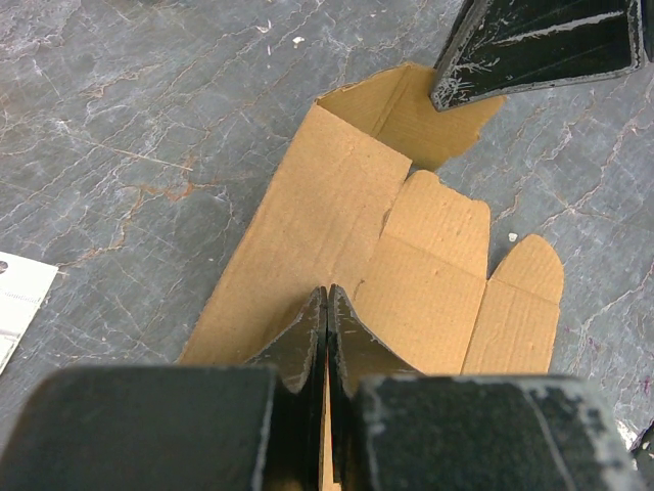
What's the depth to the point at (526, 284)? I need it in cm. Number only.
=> 25.5
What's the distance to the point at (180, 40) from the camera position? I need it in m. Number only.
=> 0.263
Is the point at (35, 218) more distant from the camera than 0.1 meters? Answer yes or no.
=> Yes.
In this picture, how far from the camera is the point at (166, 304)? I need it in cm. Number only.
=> 22.1
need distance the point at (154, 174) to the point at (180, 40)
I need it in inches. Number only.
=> 3.8
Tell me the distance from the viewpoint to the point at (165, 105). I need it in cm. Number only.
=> 25.0
